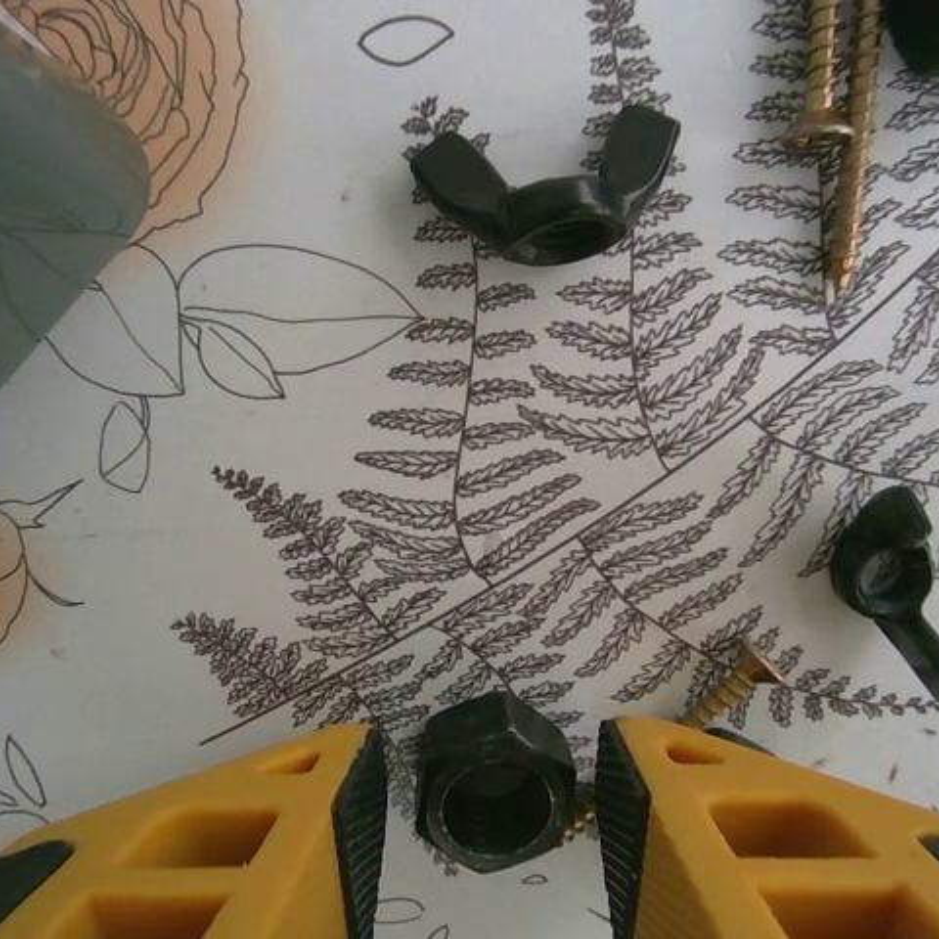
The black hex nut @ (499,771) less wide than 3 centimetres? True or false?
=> true
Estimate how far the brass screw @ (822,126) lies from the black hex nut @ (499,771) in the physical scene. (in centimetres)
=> 8.2
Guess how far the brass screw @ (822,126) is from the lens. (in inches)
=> 3.1
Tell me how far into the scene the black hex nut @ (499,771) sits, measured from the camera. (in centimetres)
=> 9.7
